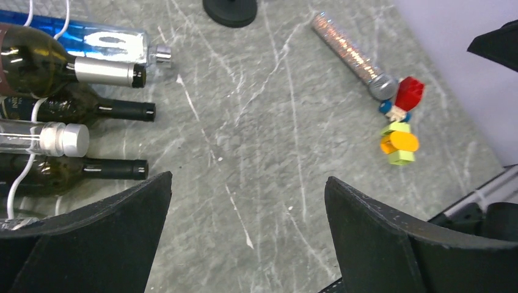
If a vertical line is drawn on the image halfway between the green wine bottle seen at (76, 106) and the glittery microphone, is the green wine bottle seen at (76, 106) to its right or left? Left.
In standard pixel coordinates, does the green wine bottle seen at (76, 106) have a larger x-coordinate than the red block seen at (410, 90)? No.
If a depth cutoff kept only the closer of the green wine bottle seen at (76, 106) and the glittery microphone, would the green wine bottle seen at (76, 106) be kept? Yes.
With 12 o'clock as straight ahead, which is closer to the direction of the glittery microphone for a viewer at the camera looking where it looks: 3 o'clock or 9 o'clock? 3 o'clock.
